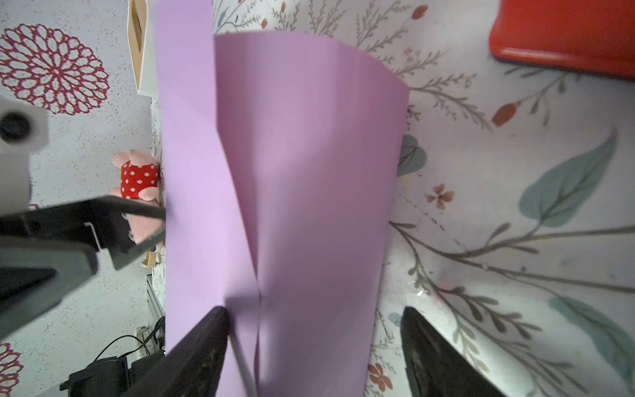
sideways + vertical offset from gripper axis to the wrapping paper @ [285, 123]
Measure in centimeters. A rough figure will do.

The in-plane displacement from the gripper axis to the wrapping paper @ [285, 123] amounts to 1 cm left and 8 cm up.

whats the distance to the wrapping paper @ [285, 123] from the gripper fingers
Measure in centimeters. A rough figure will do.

The distance separating the wrapping paper @ [285, 123] from the fingertips is 8 cm.

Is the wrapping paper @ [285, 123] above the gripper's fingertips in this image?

Yes.

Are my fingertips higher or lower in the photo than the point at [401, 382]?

The fingertips are higher in the photo.

